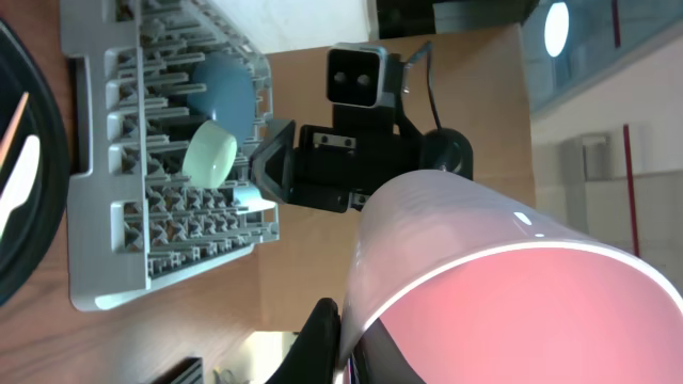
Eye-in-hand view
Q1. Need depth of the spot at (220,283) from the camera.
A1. Around 783 mm

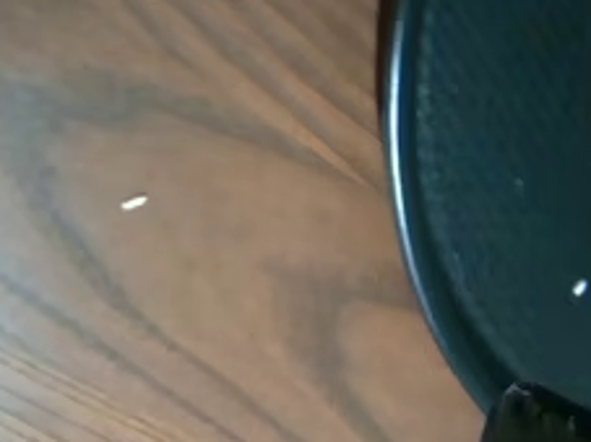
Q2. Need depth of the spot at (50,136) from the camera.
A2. Around 220 mm

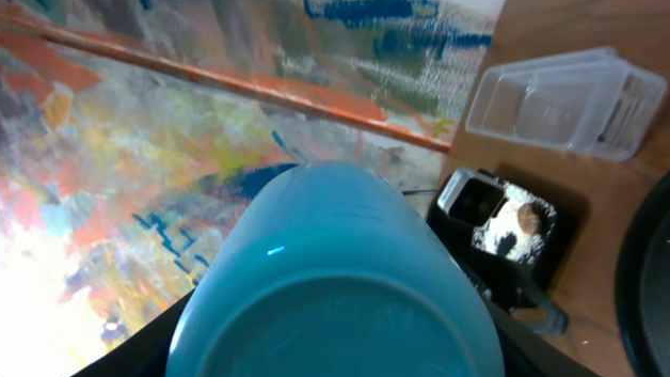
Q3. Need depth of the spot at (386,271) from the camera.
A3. Around 65 mm

